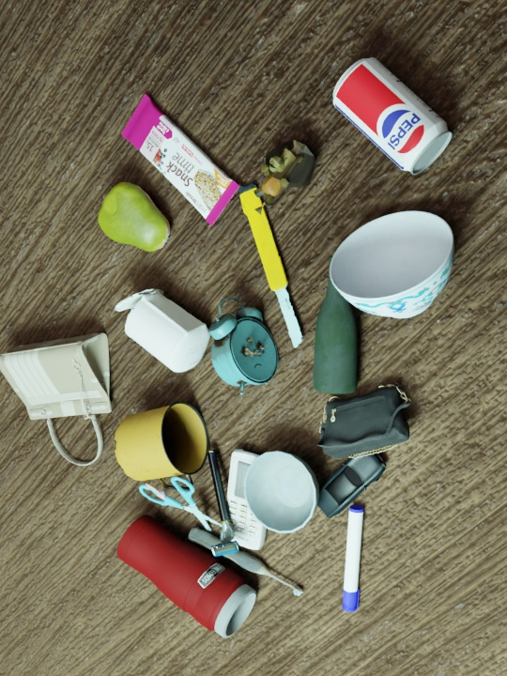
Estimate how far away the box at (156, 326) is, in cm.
118.8
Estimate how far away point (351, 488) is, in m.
1.085
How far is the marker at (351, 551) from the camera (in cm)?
112.4
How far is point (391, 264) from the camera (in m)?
0.958
